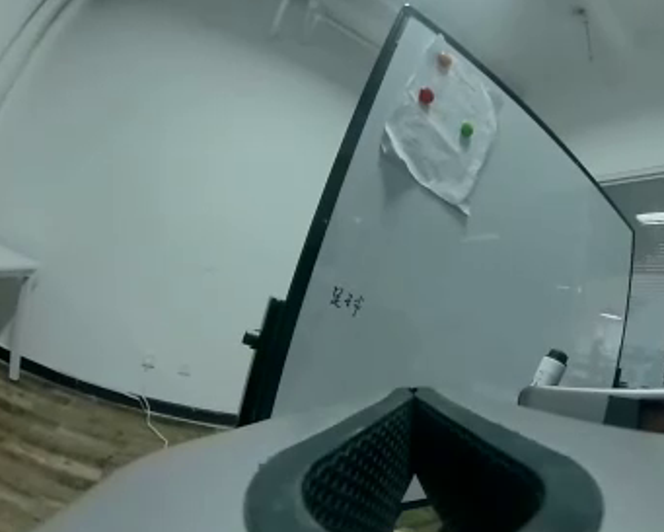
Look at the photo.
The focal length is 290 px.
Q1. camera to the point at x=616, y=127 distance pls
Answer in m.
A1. 1.34 m

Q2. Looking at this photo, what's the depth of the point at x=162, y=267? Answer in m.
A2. 1.95 m

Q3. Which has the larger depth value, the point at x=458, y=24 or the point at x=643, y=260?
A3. The point at x=458, y=24

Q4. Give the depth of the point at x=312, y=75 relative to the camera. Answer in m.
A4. 2.20 m

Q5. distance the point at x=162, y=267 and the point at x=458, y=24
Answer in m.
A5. 3.01 m

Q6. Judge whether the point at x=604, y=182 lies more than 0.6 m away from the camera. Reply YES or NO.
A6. YES

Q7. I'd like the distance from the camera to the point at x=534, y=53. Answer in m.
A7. 1.82 m

